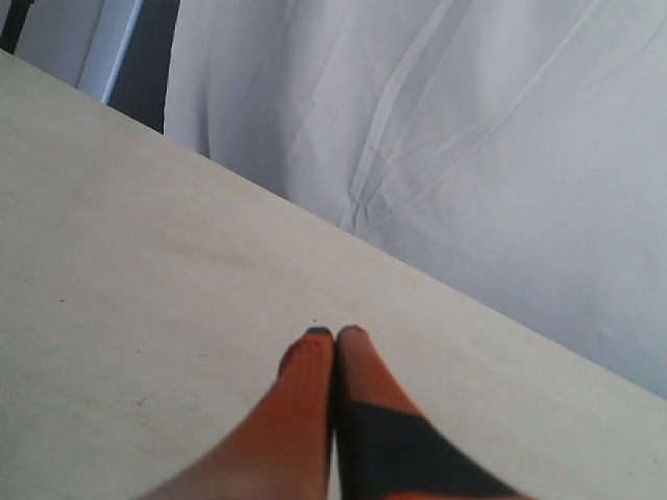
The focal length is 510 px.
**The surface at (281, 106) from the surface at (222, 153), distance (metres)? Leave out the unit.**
0.137

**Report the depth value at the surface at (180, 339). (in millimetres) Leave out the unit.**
399

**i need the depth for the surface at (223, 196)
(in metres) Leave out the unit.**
0.637

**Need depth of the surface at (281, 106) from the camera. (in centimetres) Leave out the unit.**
81.6

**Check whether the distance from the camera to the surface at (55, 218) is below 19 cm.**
No.

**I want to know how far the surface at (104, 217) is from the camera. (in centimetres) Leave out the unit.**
48.1

